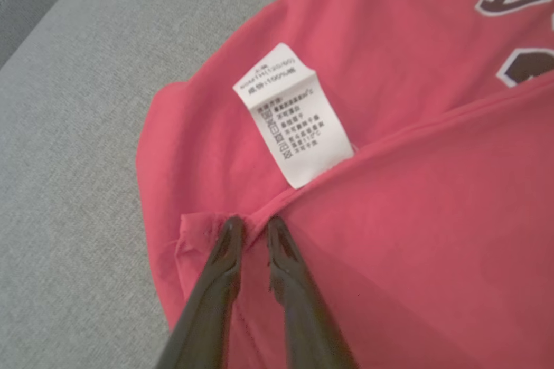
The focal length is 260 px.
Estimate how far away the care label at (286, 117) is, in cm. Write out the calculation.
True span ~ 2.7 cm
Edges: (260, 132), (325, 96)
Apparent span = sqrt((325 - 260)**2 + (132 - 96)**2) = 74 px
Depth = focal length * true span / apparent span = 260 * 2.7 / 74 = 9.5 cm
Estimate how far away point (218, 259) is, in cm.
8.0
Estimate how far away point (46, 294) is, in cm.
12.3
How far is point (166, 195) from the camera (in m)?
0.100
